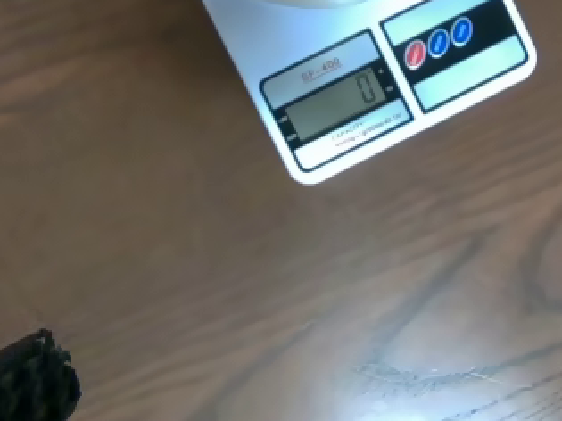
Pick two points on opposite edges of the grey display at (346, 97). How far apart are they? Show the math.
Actual size ≈ 5.2 cm
Edges: (291, 124), (378, 83)
Size in pixels = √((378 − 291)² + (124 − 83)²) = 96 px
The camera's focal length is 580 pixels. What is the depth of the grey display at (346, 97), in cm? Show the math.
Distance = focal length × actual size / size in pixels = 580 × 5.2 / 96 = 31.4 cm
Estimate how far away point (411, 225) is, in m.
0.324
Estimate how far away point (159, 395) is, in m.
0.313
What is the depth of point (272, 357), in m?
0.316
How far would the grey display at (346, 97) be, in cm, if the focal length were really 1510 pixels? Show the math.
Distance = focal length × actual size / size in pixels = 1510 × 5.2 / 96 = 81.8 cm
